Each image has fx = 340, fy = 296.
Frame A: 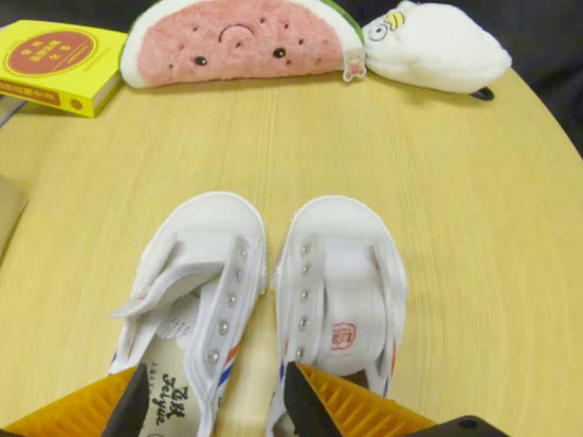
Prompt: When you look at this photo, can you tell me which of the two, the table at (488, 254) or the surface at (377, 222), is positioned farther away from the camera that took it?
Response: The table at (488, 254) is further.

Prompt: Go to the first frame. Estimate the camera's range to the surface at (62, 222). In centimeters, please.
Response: Roughly 26.4 centimeters from the viewpoint.

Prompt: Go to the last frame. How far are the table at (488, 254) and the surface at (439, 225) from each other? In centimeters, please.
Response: It comes to 5.7 centimeters.

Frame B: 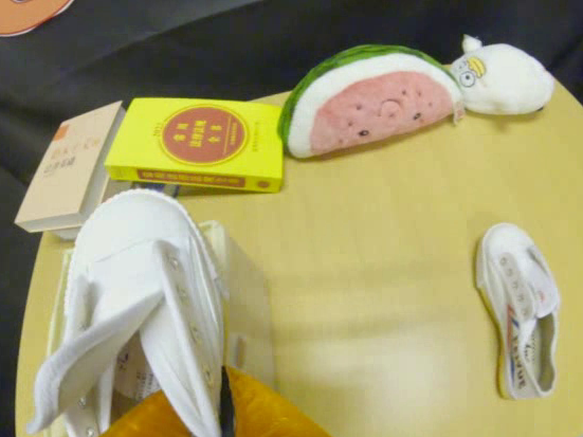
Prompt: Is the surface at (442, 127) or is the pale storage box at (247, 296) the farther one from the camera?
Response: the surface at (442, 127)

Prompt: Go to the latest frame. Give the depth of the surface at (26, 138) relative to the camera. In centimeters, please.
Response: I'd estimate 68.7 centimeters.

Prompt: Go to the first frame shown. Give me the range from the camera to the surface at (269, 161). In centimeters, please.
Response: It's about 32.4 centimeters away.

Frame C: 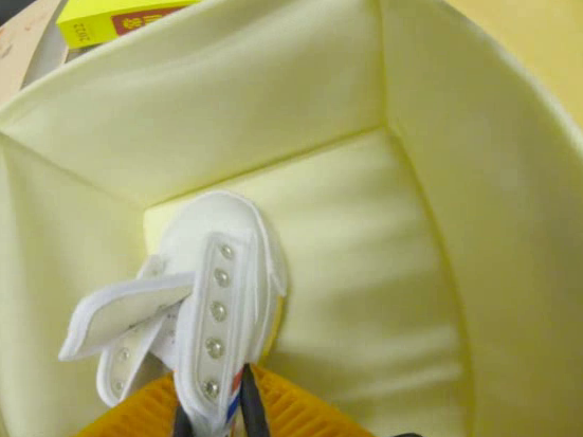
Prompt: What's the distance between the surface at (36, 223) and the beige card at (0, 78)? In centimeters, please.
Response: About 23.0 centimeters apart.

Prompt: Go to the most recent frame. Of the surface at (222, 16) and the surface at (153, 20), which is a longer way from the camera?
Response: The surface at (153, 20) is further.

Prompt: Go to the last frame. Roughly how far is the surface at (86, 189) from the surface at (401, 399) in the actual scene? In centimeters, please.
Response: The distance is about 22.0 centimeters.

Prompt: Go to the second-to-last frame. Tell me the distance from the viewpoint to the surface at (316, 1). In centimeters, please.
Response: It's roughly 55.7 centimeters from the lens.

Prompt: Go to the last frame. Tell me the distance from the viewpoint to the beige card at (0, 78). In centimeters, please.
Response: It's roughly 20.1 centimeters from the lens.

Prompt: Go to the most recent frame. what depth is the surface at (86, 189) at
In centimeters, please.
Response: The depth is 15.7 centimeters.

